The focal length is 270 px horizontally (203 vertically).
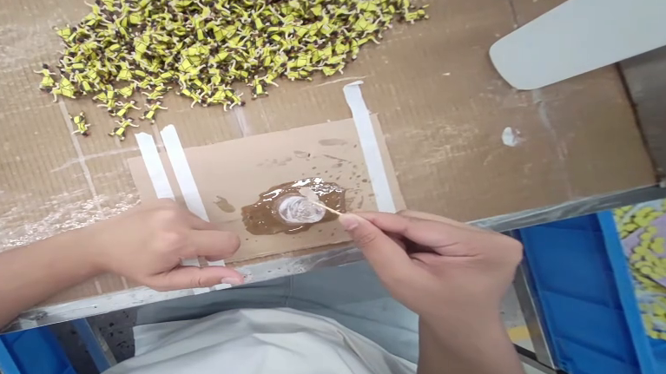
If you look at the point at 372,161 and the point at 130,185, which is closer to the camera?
the point at 130,185

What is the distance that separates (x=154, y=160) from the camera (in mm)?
216

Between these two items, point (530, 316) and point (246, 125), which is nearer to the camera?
point (246, 125)

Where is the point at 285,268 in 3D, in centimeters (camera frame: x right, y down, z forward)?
(-4.0, 10.4, 26.8)

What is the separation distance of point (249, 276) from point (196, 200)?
0.111m

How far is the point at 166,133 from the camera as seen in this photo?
22.5cm

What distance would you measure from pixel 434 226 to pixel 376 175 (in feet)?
0.337

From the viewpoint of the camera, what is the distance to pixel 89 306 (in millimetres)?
179

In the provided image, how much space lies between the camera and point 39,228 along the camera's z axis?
0.164 m

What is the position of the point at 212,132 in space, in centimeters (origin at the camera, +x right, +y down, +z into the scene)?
(-10.5, -7.1, 24.4)

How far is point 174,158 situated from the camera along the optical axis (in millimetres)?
225

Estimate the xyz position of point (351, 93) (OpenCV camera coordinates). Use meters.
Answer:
(0.013, -0.116, 0.305)

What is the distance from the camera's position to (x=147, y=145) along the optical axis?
21.6 cm

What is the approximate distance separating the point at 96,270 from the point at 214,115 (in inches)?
8.28

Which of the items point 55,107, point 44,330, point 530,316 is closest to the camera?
point 55,107

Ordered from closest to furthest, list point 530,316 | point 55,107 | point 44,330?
point 55,107 → point 44,330 → point 530,316

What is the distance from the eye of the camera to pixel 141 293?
204 millimetres

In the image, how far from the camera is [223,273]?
17.1 centimetres

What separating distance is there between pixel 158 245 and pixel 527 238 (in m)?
0.715

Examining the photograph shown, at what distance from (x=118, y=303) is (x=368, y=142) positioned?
0.315 meters

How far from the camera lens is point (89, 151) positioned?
19.1 centimetres

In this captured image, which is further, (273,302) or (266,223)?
(273,302)

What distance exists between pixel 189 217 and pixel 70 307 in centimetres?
17.8
